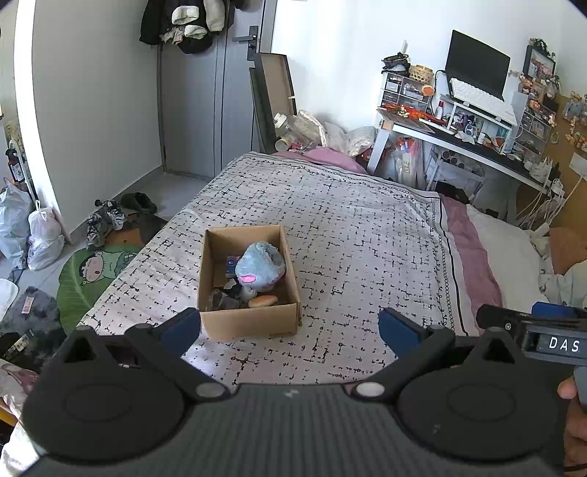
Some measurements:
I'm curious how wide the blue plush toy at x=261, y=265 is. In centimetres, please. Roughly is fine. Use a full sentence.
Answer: The blue plush toy at x=261, y=265 has a width of 7 centimetres.
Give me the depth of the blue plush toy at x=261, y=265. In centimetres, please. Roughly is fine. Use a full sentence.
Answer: The blue plush toy at x=261, y=265 sits 44 centimetres from the camera.
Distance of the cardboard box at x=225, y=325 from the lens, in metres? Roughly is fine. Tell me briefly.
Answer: The cardboard box at x=225, y=325 sits 0.39 metres from the camera.
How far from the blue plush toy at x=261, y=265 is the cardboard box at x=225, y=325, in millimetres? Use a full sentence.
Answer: distance from the cardboard box at x=225, y=325 to the blue plush toy at x=261, y=265 is roughly 114 millimetres
